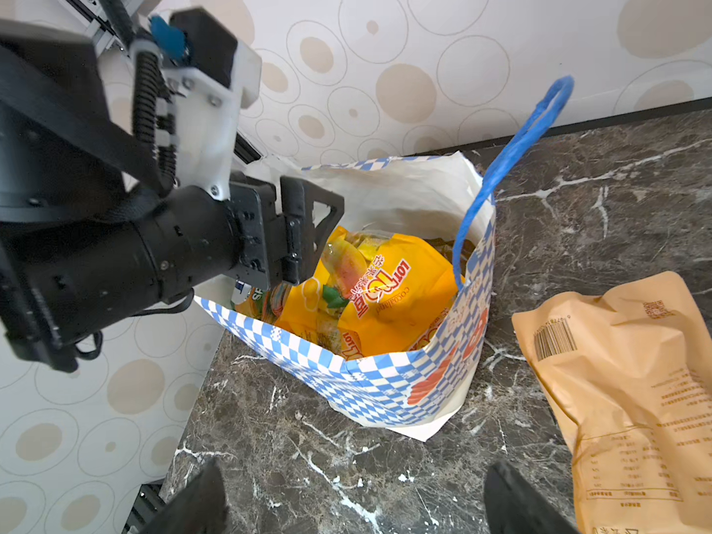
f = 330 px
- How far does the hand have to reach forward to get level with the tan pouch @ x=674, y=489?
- 96mm
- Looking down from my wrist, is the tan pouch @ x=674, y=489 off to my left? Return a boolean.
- false
